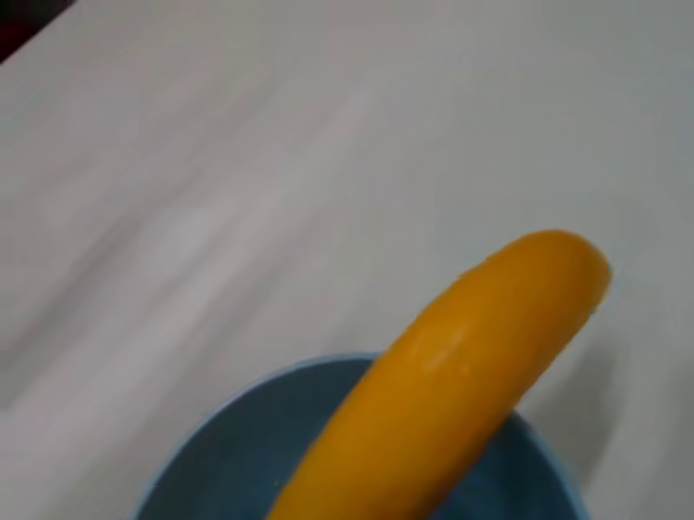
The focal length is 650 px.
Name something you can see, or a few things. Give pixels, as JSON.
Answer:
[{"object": "banana", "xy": [455, 391]}]

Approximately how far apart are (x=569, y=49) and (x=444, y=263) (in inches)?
6.76

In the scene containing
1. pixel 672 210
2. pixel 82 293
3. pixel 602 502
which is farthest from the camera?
pixel 82 293

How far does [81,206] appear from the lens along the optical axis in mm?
427

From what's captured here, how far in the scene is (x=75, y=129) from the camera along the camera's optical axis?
481 mm

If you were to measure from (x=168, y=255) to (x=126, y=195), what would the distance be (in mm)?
70

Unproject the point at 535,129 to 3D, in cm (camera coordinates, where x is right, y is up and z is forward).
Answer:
(9.9, 7.3, 36.2)

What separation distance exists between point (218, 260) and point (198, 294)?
22 mm

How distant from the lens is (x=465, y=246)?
0.325 meters

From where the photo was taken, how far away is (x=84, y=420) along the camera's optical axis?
32.6cm

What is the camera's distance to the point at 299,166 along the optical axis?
392 millimetres

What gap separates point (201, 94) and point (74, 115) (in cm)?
10.5

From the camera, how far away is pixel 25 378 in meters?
0.354

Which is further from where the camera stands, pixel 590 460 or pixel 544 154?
pixel 544 154

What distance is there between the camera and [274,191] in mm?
384

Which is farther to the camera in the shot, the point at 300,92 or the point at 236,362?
the point at 300,92

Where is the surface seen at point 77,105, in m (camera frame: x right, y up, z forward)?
(-0.210, 0.118, 0.503)

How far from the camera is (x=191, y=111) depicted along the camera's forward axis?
45.6cm
